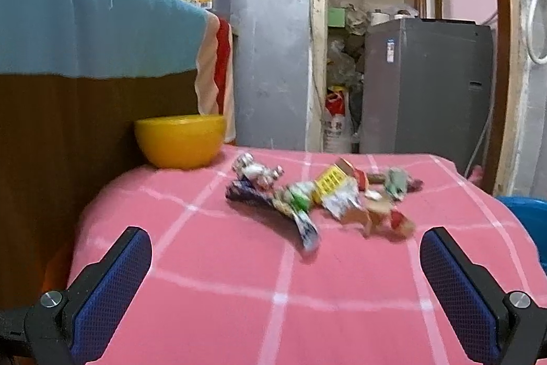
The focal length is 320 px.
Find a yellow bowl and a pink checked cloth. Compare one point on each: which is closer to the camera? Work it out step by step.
Yellow bowl: at (179, 139), depth ≈ 39.5 cm
Pink checked cloth: at (280, 351), depth ≈ 16.0 cm
Comparison: 16.0 < 39.5
Closer to the camera: pink checked cloth
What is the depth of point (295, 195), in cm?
30.7
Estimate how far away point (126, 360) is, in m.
0.138
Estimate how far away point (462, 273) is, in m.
0.080
